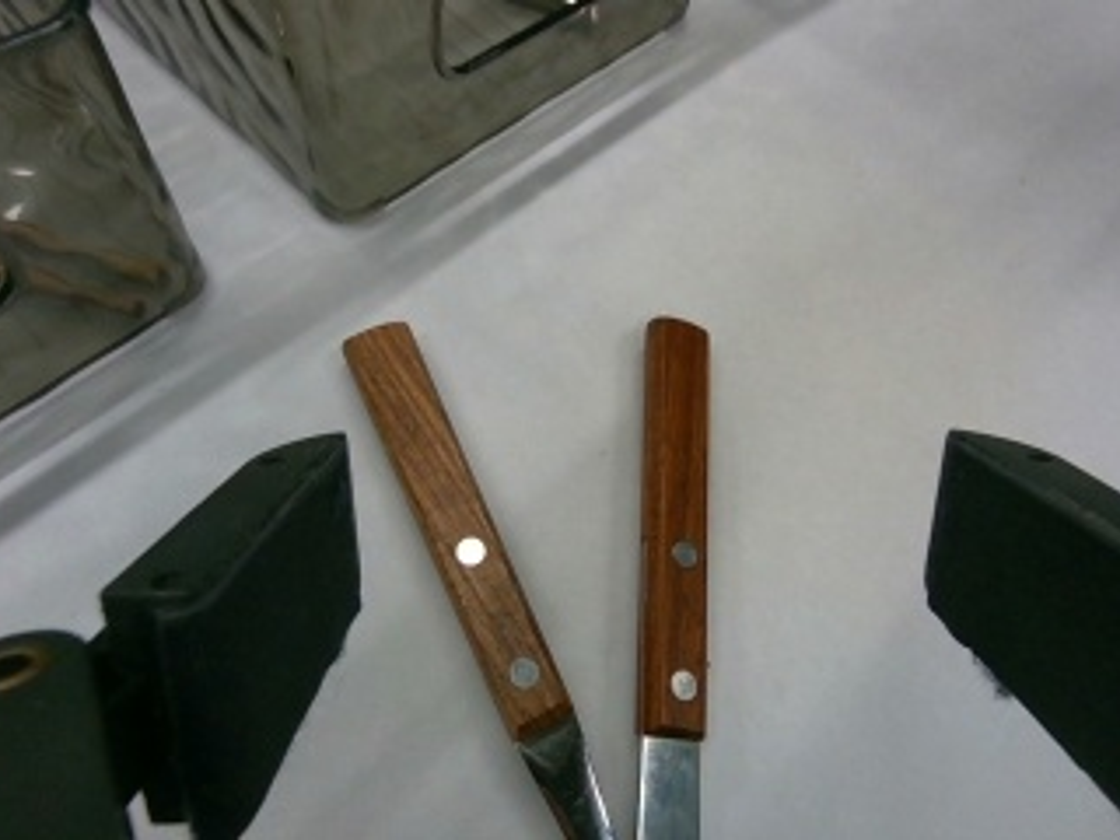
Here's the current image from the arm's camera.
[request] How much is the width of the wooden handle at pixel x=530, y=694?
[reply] Around 1.3 centimeters, I'd say.
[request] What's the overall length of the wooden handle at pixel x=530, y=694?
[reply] It's about 9.8 centimeters long.
